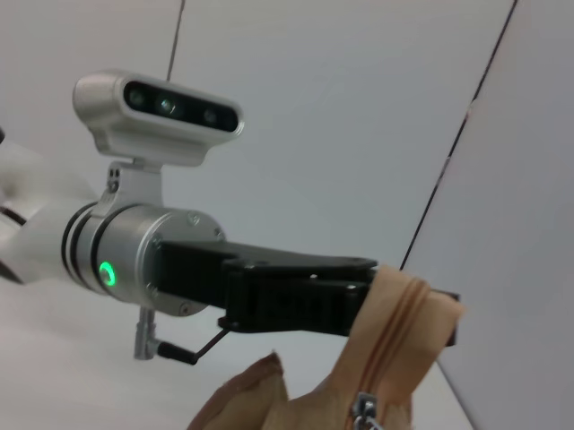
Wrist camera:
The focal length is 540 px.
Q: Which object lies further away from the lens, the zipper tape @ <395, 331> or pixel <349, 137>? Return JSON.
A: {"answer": "pixel <349, 137>"}
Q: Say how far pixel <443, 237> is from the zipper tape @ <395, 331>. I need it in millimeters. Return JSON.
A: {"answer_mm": 622}
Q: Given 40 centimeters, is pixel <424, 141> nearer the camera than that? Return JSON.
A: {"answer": false}
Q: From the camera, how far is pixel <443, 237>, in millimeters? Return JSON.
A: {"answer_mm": 782}
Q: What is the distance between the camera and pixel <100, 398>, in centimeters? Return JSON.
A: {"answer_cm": 48.9}
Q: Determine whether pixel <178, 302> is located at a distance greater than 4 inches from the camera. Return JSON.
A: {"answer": true}
